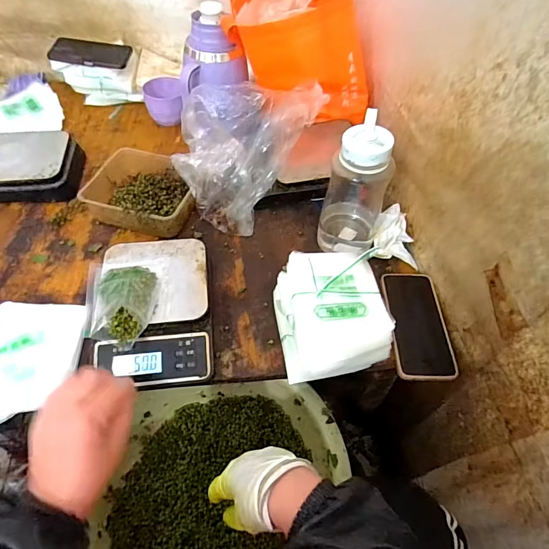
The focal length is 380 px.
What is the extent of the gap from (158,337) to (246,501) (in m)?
0.225

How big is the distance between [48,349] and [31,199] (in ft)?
1.016

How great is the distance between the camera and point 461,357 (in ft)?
1.729

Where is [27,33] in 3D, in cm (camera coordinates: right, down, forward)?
(-55.3, -54.0, 84.5)

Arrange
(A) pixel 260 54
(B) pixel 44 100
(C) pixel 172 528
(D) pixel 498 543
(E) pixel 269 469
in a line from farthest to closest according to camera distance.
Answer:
(B) pixel 44 100, (A) pixel 260 54, (C) pixel 172 528, (D) pixel 498 543, (E) pixel 269 469

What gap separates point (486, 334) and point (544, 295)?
0.110m

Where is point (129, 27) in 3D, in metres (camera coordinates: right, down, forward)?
(-0.324, -0.552, 0.846)

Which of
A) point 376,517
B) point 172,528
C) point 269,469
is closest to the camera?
point 376,517

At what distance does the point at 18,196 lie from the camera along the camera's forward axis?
662 mm

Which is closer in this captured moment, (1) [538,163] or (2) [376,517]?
(2) [376,517]

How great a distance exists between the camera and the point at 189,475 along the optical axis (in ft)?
1.911

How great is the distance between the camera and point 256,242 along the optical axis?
64.2 cm

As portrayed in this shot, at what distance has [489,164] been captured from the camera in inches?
17.36

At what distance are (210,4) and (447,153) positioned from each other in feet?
1.615

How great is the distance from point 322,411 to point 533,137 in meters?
0.432

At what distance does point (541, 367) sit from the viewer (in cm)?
39.2

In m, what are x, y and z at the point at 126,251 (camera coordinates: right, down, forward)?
(-0.219, -0.034, 0.559)

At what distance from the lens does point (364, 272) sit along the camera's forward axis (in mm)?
517

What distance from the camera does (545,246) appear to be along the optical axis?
373mm

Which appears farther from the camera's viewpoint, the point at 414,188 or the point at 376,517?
the point at 414,188

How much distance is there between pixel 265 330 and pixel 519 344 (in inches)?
12.18

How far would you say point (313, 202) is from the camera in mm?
696

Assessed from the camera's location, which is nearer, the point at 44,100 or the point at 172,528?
the point at 172,528
